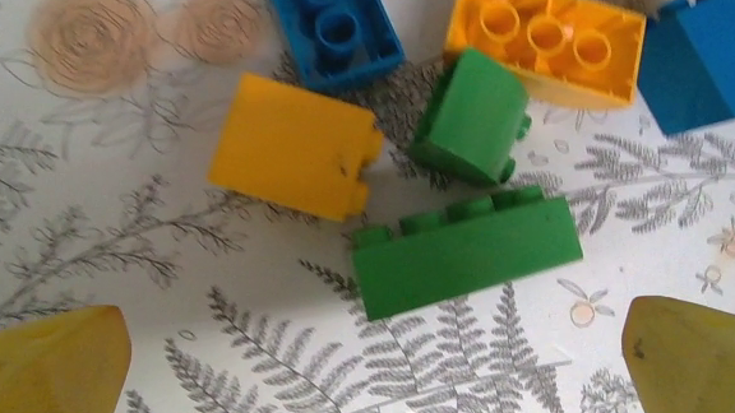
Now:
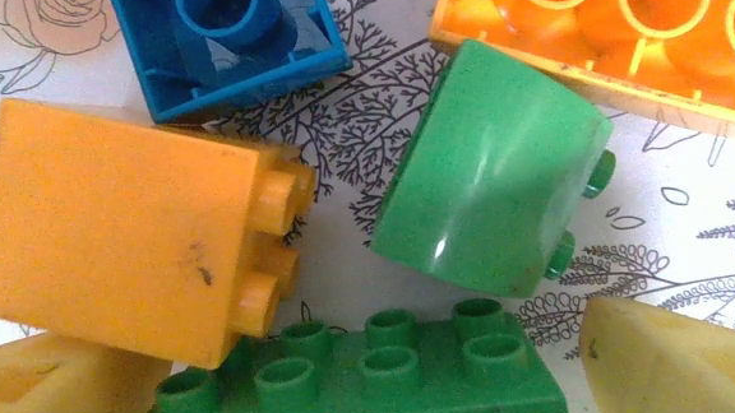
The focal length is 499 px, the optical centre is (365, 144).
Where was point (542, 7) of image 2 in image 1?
[492, 40]
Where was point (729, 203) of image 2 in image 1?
[587, 148]
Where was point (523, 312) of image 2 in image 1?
hidden
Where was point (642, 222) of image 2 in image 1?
[546, 162]
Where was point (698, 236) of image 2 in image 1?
[575, 167]
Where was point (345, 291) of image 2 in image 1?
[387, 203]
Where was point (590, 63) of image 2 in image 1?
[517, 64]
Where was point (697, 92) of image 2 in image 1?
[564, 78]
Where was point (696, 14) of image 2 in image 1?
[560, 44]
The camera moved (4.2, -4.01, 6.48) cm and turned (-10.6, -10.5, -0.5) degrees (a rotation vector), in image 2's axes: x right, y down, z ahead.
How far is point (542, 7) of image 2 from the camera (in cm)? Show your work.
Match in image 1: (492, 40)
Lens distortion: small
With the camera's turn undone = (492, 40) rotated by (10.6, 10.5, 0.5) degrees = (609, -71)
Parallax in y = -71 − 7 = -78 px
Pixels from centre = -71 − 144 = -215 px
Depth = (focal length × move down − pixels from centre × move ahead) / parallax = (499 × (-4.01) − (-215) × 6.48) / (-78) = (-2000.99 − (-1393.2)) / (-78) = -607.79 / (-78) = 7.8 cm
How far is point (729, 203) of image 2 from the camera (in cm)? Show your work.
Match in image 1: (587, 148)
Lens distortion: small
With the camera's turn undone = (587, 148) rotated by (10.6, 10.5, 0.5) degrees = (713, 52)
Parallax in y = 52 − 203 = -151 px
Pixels from centre = 52 − 144 = -92 px
Depth = (focal length × move down − pixels from centre × move ahead) / parallax = (499 × (-4.01) − (-92) × 6.48) / (-151) = (-2000.99 − (-596.16)) / (-151) = -1404.83 / (-151) = 9.3 cm
